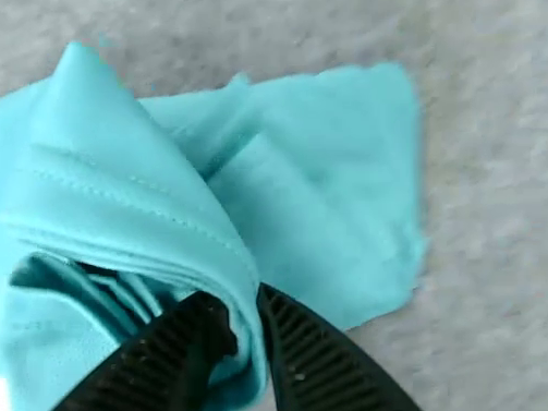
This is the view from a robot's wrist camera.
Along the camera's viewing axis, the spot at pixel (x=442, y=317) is 9.6 inches out.
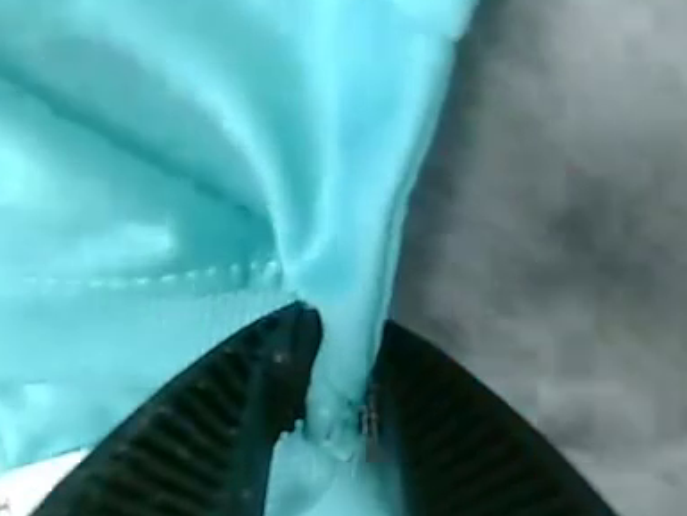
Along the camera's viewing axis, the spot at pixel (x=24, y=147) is 4.6 inches out.
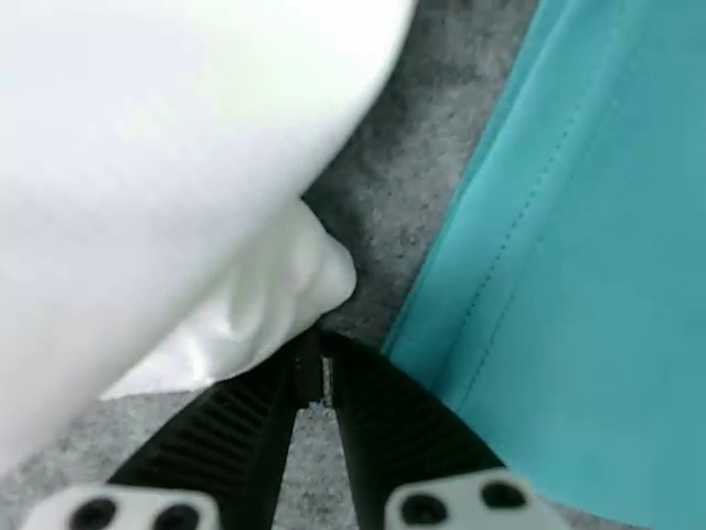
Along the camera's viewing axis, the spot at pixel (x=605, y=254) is 4.7 inches out.
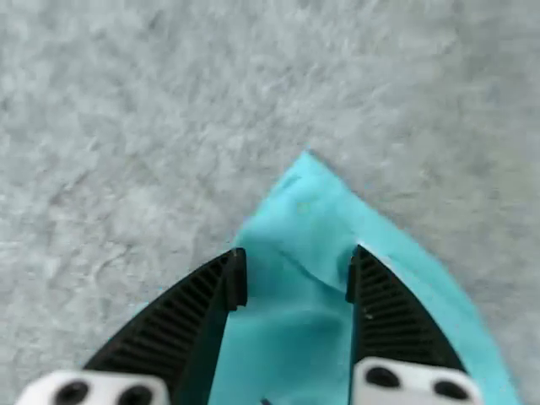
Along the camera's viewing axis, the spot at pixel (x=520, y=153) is 6.1 inches out.
